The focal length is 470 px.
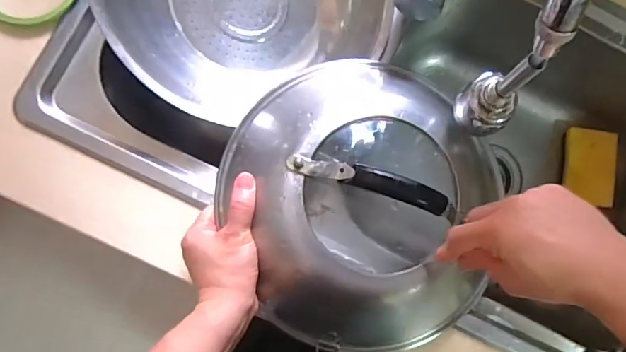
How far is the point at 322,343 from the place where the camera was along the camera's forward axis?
457mm

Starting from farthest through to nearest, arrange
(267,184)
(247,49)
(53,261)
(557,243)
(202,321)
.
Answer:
(53,261) → (247,49) → (267,184) → (202,321) → (557,243)

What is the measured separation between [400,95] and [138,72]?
0.880ft

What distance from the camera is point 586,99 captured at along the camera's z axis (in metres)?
0.660

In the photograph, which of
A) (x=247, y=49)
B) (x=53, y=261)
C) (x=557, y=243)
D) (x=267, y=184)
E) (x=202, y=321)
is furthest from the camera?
(x=53, y=261)

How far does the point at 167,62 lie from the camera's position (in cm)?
52.5

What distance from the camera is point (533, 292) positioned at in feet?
1.054

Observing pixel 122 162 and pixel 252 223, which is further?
pixel 122 162

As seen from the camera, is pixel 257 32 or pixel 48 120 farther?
pixel 257 32

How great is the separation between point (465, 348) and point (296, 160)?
26.9 cm

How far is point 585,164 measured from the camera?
2.159 ft

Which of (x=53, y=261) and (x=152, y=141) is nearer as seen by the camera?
(x=152, y=141)

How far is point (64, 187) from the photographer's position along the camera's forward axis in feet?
1.724

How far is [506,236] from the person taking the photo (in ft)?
1.041

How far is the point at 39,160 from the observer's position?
1.736ft

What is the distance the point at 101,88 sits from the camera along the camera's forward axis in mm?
538

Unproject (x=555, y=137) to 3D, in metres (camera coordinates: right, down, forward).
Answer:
(0.379, -0.061, 0.696)

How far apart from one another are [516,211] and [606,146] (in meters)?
0.430

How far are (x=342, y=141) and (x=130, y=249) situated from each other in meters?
0.249

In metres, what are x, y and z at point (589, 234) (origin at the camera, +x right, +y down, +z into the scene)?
(0.187, 0.039, 0.297)

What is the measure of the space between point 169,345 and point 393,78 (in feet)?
1.141

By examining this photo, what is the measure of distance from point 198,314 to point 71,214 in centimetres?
20.7

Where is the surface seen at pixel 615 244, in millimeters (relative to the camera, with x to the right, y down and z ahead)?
(200, 46, 289)
